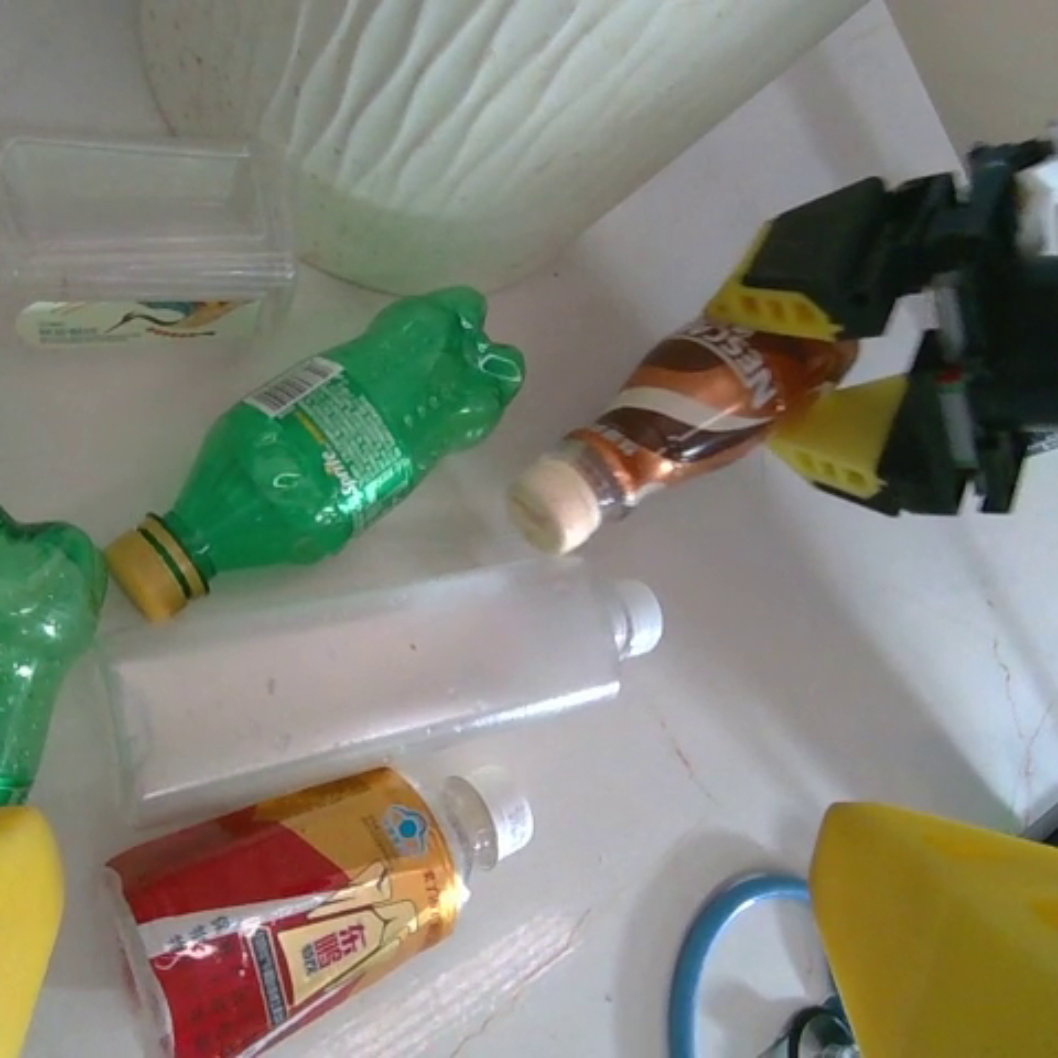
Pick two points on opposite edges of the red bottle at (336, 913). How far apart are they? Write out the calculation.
Actual span: about 5.7 cm
Edge pixels: (295, 792), (362, 988)
Apparent span = sqrt((362 - 295)^2 + (988 - 792)^2) = 207 px
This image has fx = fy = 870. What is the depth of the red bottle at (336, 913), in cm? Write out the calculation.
Depth = focal length * actual span / apparent span = 870 * 5.7 / 207 = 24.0 cm
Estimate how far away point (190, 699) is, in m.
0.262
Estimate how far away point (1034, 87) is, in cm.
61.3
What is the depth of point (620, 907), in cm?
34.1
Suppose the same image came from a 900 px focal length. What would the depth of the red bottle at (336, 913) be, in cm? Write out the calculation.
Depth = focal length * actual span / apparent span = 900 * 5.7 / 207 = 24.8 cm
